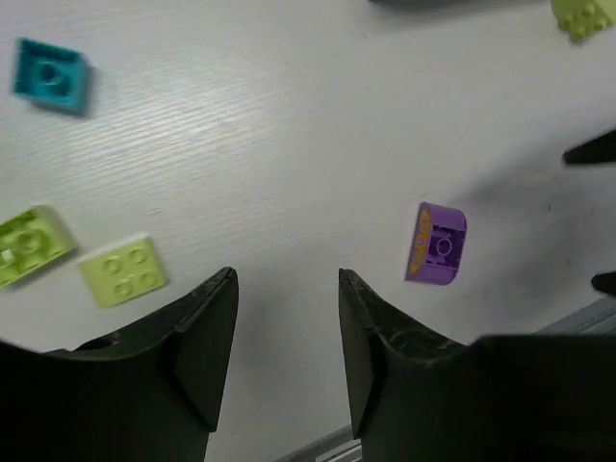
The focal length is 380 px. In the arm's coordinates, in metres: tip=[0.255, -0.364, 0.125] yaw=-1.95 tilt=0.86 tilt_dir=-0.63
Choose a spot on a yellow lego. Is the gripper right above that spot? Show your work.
Yellow lego: at (582, 18)
Spot straight below the gripper: (248, 249)
Gap right in the picture ~ 0.256 m
Gap up in the picture ~ 0.175 m
Picture right, in the arm's axes = (cos(yaw), sin(yaw)) = (cos(-1.95), sin(-1.95)) = (-0.370, -0.929)
Picture up, in the arm's axes = (-sin(yaw), cos(yaw)) = (0.929, -0.370)
Move = gap right * picture right + gap up * picture up = 0.256 * (-0.370, -0.929) + 0.175 * (0.929, -0.370) = (0.068, -0.303) m
Goal = tip + move = (0.255, -0.364) + (0.068, -0.303) = (0.323, -0.667) m
Distance to move = sqrt(0.068**2 + (-0.303)**2) = 0.311 m
Lined up (within 0.02 m)? 0.311 >= 0.02, so no
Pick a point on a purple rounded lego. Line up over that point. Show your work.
Purple rounded lego: at (439, 236)
Spot straight below the gripper: (248, 249)
Gap right in the picture ~ 0.142 m
Gap up in the picture ~ 0.007 m
Picture right, in the arm's axes = (cos(yaw), sin(yaw)) = (cos(-1.95), sin(-1.95)) = (-0.370, -0.929)
Picture up, in the arm's axes = (-sin(yaw), cos(yaw)) = (0.929, -0.370)
Move = gap right * picture right + gap up * picture up = 0.142 * (-0.370, -0.929) + 0.007 * (0.929, -0.370) = (-0.046, -0.135) m
Goal = tip + move = (0.255, -0.364) + (-0.046, -0.135) = (0.209, -0.499) m
Distance to move = sqrt((-0.046)**2 + (-0.135)**2) = 0.143 m
Lined up to begin with (within 0.02 m)? 0.143 >= 0.02, so no
